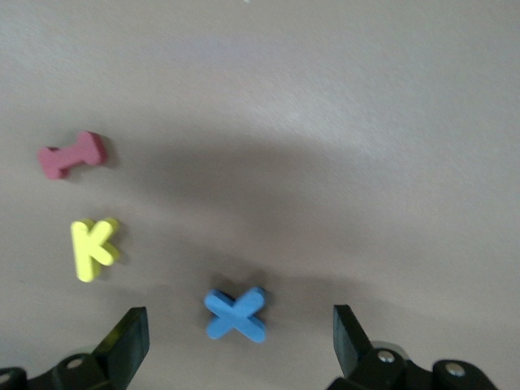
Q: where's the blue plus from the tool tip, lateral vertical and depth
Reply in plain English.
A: 0.5cm to the left, 0.1cm down and 0.0cm forward, relative to the hand.
